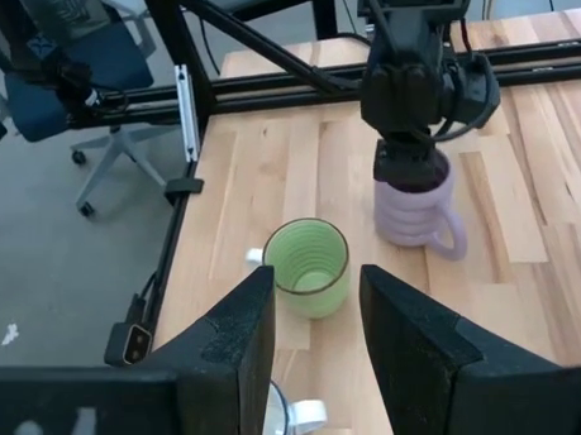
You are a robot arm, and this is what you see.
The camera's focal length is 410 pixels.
I'm aiming for the ribbed lilac mug located at 415,213: left or right from here?
right

How much approach distance remains between the fingertips and the ribbed lilac mug located at 415,213?
32.6 centimetres

